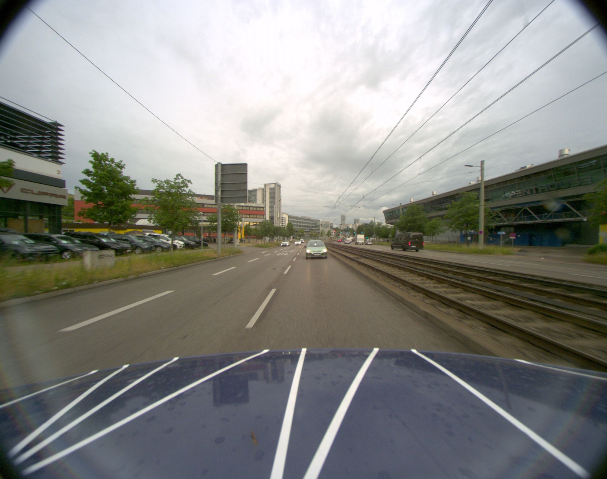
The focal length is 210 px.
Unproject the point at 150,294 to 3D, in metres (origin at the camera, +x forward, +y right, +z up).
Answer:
(7.04, -5.08, -1.74)

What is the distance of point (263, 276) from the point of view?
33.3ft

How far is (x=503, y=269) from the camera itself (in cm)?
1119

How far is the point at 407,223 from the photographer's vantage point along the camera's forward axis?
163 feet

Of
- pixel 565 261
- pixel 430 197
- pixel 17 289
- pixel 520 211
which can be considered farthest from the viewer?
pixel 430 197

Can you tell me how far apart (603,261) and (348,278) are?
2084cm

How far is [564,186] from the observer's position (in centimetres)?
3650

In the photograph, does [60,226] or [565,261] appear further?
[60,226]

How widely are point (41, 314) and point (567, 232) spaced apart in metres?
62.4

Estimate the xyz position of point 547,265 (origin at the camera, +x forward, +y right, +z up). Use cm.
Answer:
(1440, 1638, -157)

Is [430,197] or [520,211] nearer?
[520,211]

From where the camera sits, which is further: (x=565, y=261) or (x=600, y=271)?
(x=565, y=261)

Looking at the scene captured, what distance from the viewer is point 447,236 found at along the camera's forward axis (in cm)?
7045

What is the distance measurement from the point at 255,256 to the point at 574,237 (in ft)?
182

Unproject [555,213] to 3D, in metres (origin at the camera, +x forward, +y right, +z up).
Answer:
(38.58, 45.30, 5.16)

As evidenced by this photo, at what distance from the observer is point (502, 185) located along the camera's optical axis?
46.9 metres

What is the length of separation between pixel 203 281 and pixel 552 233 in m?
58.0

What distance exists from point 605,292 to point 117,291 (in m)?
15.2

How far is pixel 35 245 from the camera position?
12.5 meters

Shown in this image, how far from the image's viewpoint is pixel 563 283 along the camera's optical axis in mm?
7063

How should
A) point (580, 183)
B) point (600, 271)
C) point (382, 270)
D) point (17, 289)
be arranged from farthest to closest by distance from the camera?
point (580, 183)
point (600, 271)
point (382, 270)
point (17, 289)

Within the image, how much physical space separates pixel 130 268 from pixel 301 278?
8195 mm

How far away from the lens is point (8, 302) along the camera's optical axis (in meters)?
5.64
